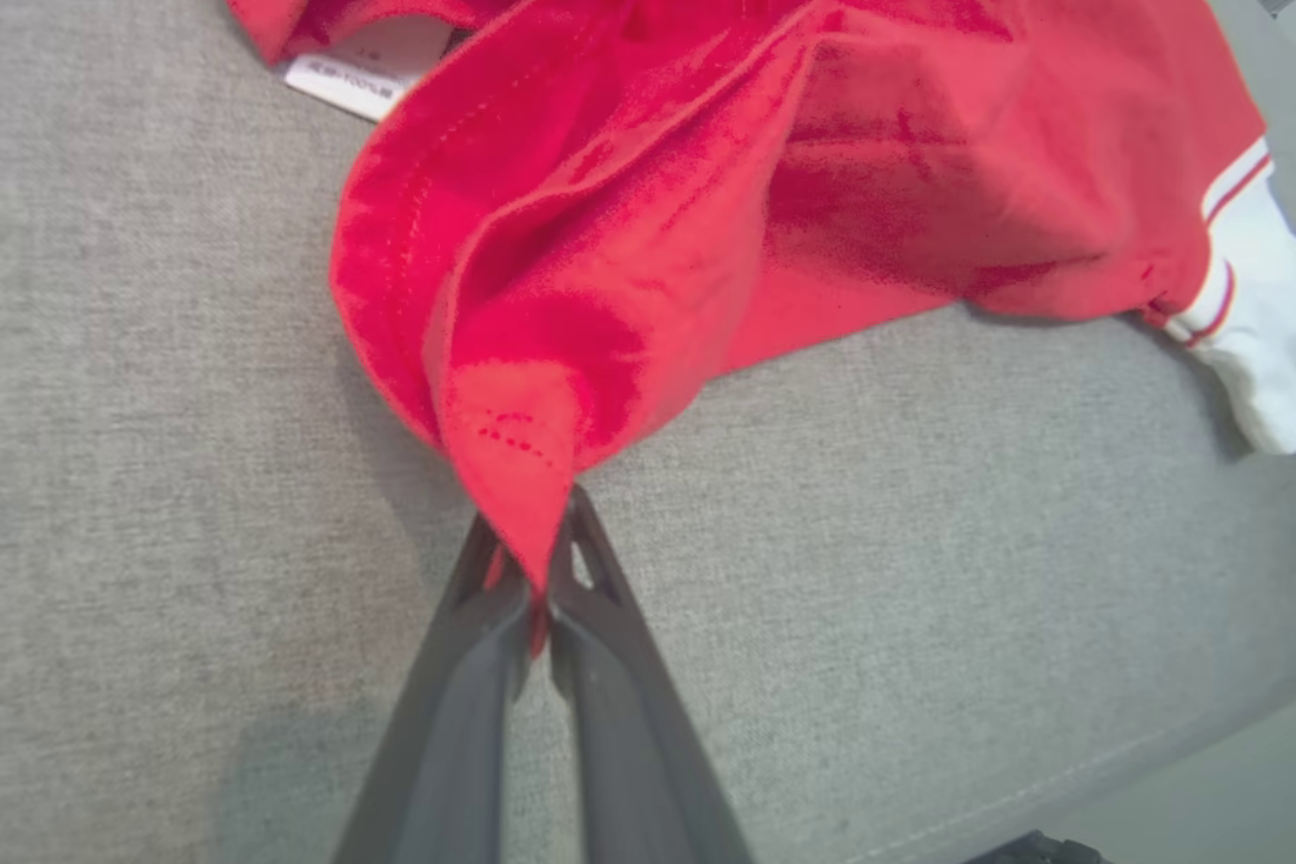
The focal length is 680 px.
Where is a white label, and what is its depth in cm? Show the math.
Location: (370, 66)
Opposite edges: (317, 97), (453, 37)
Size in pixels = sqrt((453 - 317)^2 + (97 - 37)^2) = 149 px
Actual size: about 3.4 cm
Depth = focal length * actual size / size in pixels = 680 * 3.4 / 149 = 15.5 cm
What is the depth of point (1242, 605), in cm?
20.2
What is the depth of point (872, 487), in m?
0.167
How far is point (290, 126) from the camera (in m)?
0.141
